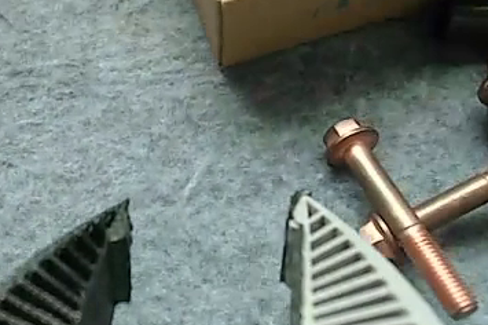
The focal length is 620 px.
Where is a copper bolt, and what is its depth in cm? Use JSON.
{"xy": [349, 142], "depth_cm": 21.8}
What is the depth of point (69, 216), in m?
0.234
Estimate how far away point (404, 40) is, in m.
0.244
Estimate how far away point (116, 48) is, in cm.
25.7
